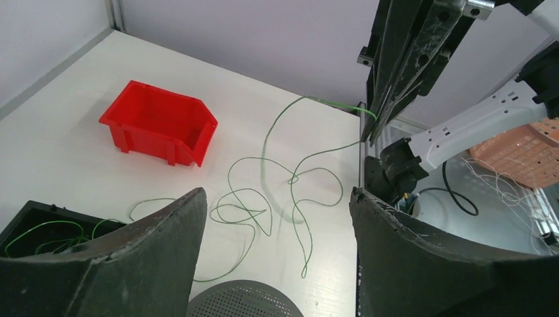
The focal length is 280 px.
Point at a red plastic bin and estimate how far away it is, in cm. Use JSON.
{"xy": [161, 122], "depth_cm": 60.7}
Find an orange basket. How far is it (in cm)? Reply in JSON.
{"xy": [521, 152], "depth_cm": 73.4}
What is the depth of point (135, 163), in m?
0.537
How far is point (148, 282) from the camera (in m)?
0.084
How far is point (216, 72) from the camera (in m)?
0.761
